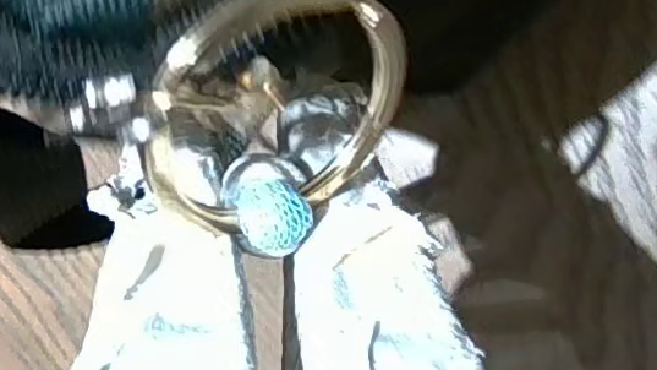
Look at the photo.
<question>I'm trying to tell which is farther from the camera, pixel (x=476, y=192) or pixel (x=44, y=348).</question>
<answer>Pixel (x=44, y=348)</answer>
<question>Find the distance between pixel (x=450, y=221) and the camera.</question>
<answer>Around 249 mm</answer>
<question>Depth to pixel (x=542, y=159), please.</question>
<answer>Around 237 mm</answer>
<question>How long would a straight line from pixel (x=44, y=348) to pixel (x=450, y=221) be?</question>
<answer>Around 175 mm</answer>
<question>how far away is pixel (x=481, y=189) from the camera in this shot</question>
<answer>Around 244 mm</answer>
